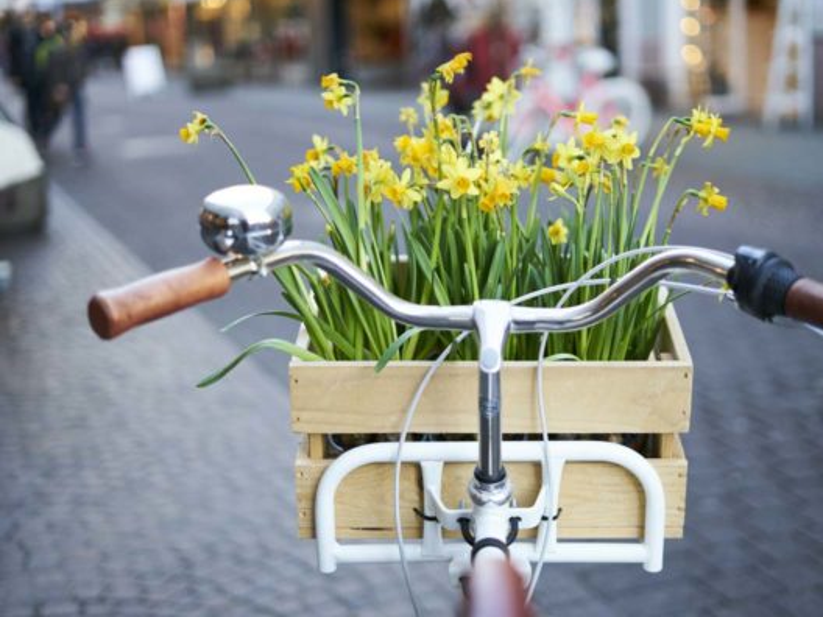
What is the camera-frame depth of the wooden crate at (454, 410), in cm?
211.9
